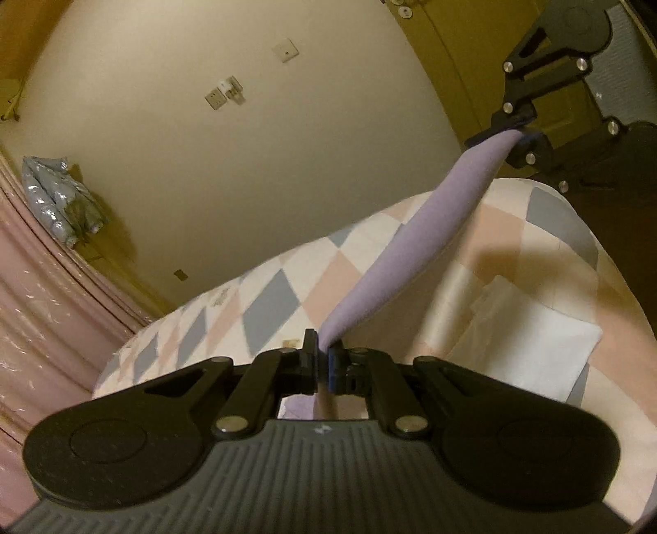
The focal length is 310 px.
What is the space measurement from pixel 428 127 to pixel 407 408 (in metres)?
1.52

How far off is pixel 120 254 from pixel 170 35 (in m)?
1.42

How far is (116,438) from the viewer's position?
46 mm

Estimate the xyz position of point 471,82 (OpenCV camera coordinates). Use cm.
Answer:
(63.4, -77.1, 102.5)

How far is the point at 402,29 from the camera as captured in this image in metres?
0.91

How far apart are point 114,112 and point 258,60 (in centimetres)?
87.0

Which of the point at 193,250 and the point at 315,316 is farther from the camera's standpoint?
the point at 193,250

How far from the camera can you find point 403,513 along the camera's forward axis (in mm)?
36

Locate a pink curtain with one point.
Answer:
(44, 328)

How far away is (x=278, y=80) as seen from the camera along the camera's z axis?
3.952ft

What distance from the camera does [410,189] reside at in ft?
5.09

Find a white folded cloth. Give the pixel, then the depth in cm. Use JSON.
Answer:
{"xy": [534, 349], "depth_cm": 26.4}

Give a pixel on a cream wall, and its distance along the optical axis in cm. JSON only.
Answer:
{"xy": [246, 164], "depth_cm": 148.6}

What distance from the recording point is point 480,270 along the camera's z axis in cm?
39.5

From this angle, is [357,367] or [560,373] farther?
[560,373]

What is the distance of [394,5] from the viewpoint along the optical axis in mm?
841

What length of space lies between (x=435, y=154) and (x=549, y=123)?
651 mm

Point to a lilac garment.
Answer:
(415, 242)

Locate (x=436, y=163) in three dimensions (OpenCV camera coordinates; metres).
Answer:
(0.586, -0.514, 1.442)

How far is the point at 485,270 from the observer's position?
38.9cm

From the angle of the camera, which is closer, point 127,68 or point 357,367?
point 357,367
